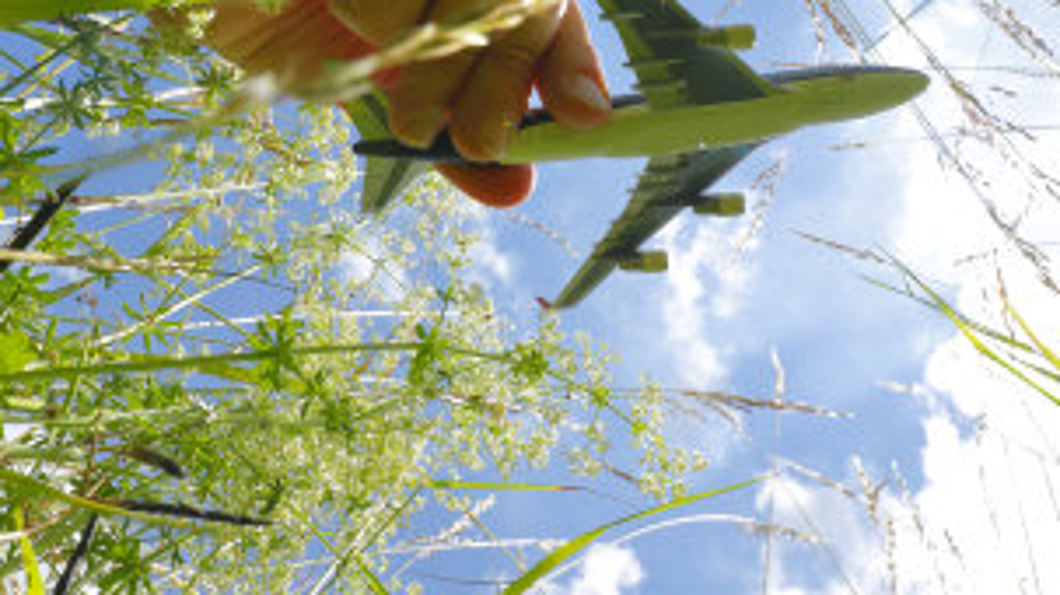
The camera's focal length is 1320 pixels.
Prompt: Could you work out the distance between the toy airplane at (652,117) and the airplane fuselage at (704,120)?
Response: 0.014 m

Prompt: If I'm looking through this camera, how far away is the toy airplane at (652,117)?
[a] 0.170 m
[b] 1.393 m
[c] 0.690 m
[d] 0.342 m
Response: d

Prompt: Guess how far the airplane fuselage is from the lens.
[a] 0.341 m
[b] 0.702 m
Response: a

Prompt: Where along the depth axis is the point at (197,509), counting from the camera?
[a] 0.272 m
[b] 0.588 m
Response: a

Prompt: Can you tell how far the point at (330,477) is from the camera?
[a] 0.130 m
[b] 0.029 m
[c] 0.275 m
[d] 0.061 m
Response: c

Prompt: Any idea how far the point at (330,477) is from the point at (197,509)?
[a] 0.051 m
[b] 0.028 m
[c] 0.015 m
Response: b

